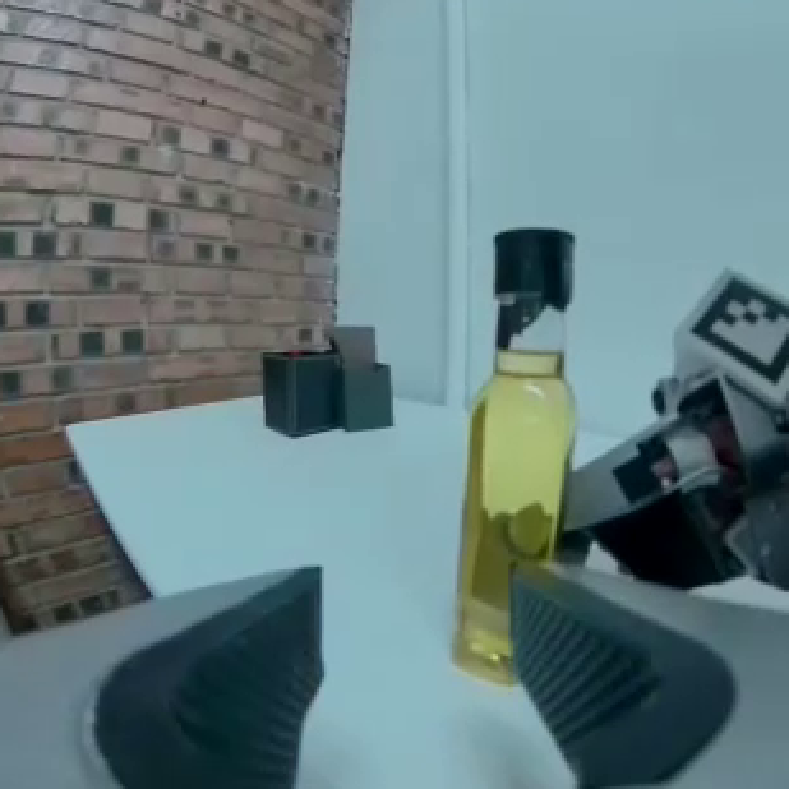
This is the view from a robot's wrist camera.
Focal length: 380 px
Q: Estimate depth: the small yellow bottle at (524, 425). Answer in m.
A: Estimated at 0.133 metres.
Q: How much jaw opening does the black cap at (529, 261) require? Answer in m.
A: I'd estimate 0.026 metres.
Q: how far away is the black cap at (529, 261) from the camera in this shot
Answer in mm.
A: I'd estimate 127 millimetres.
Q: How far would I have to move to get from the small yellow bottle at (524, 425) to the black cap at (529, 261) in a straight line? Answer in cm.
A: ~5.8 centimetres
